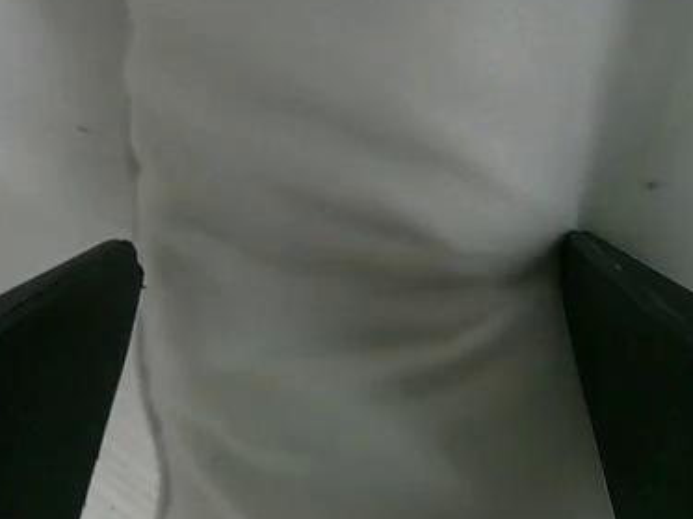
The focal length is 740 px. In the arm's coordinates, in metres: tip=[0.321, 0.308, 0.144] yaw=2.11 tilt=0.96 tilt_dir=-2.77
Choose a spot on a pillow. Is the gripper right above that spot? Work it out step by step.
Pillow: pixel (370, 173)
Spot straight below the gripper: (347, 252)
Gap right in the image ≈ 0.001 m
Gap up in the image ≈ 0.016 m
Image right, in the arm's axes = (cos(yaw), sin(yaw)) = (cos(2.11), sin(2.11)) = (-0.513, 0.858)
Image up, in the arm's axes = (-sin(yaw), cos(yaw)) = (-0.858, -0.513)
Move = gap right × image right + gap up × image up = 0.001 × (-0.513, 0.858) + 0.016 × (-0.858, -0.513) = (-0.014, -0.007) m
Goal = tip + move = (0.321, 0.308) + (-0.014, -0.007) = (0.307, 0.301) m
Distance to move = √((-0.014)² + (-0.007)²) = 0.016 m
Lined up (within 0.02 m)? 0.016 < 0.02, so yes
